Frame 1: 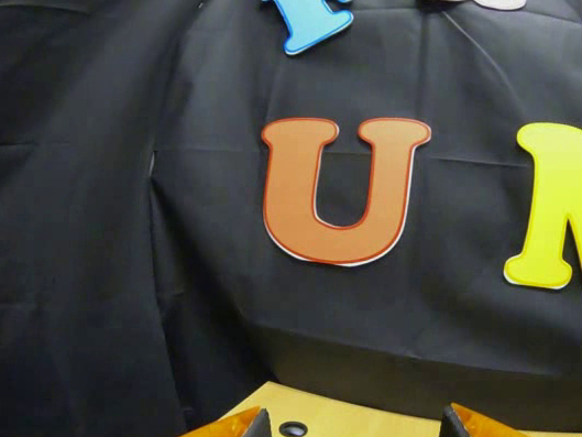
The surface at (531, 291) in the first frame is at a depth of 16.6 inches.
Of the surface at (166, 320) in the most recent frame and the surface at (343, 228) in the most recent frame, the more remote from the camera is the surface at (166, 320) in the most recent frame.
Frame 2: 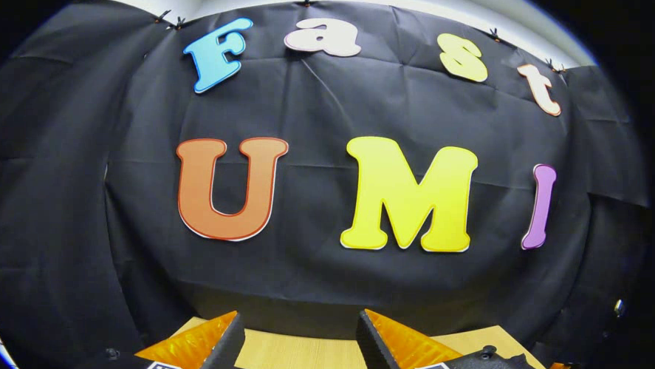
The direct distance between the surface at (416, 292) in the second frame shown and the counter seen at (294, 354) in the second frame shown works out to 14.7 inches.
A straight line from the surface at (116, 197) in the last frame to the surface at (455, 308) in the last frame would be 41.9 inches long.
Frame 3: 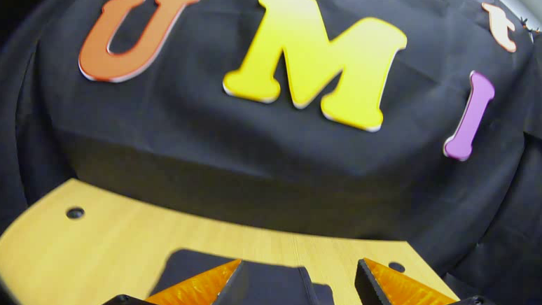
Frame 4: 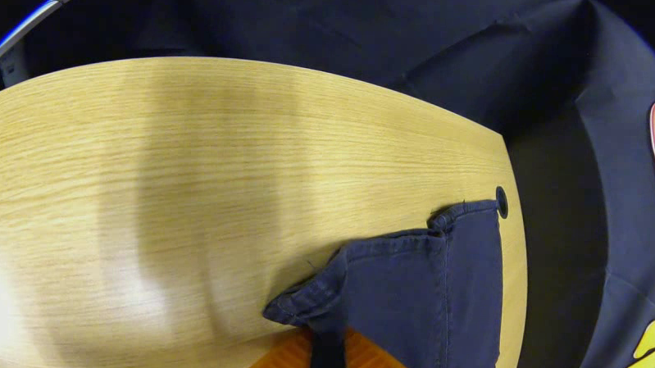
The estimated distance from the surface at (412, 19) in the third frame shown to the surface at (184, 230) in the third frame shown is 29.1 inches.
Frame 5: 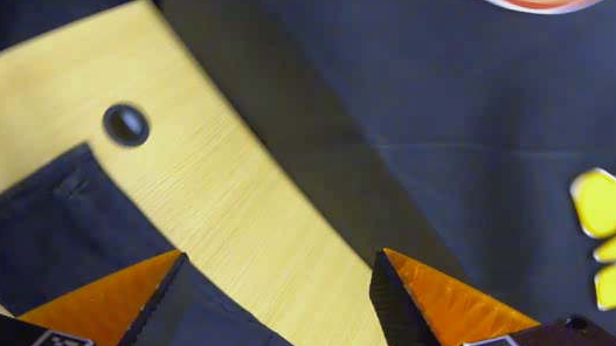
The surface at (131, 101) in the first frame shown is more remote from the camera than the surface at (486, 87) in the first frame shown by 8.7 inches.
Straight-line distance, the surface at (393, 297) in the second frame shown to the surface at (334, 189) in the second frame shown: 13.4 inches.
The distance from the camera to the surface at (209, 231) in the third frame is 18.5 inches.
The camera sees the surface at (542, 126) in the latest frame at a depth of 11.1 inches.
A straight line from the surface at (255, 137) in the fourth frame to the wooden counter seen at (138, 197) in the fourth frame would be 2.8 inches long.
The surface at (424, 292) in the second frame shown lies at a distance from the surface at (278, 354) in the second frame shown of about 16.8 inches.
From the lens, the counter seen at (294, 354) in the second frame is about 18.1 inches away.
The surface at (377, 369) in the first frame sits 21.8 inches from the camera.
